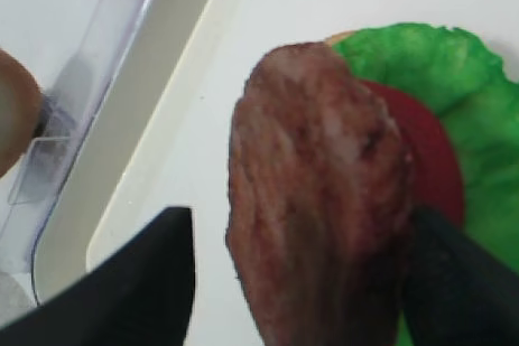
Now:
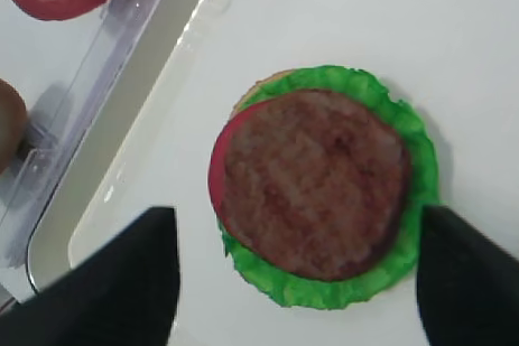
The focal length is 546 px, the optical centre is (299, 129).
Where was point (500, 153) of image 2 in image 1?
out of view
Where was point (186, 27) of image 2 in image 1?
out of view
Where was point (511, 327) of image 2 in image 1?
on the gripper
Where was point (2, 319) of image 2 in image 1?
on the gripper
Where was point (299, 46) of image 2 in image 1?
out of view
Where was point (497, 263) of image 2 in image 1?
on the gripper
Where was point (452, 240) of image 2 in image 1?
on the gripper
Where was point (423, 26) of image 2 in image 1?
out of view
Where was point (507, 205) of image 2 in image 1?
out of view
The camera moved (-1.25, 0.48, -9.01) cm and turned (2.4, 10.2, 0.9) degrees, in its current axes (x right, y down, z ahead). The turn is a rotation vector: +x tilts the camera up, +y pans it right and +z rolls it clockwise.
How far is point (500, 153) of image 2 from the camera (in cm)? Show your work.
Match in image 1: out of view, so can't triangulate
Estimated depth ≈ 26.2 cm
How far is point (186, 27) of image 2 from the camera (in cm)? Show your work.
Match in image 1: out of view, so can't triangulate
Estimated depth ≈ 32.7 cm
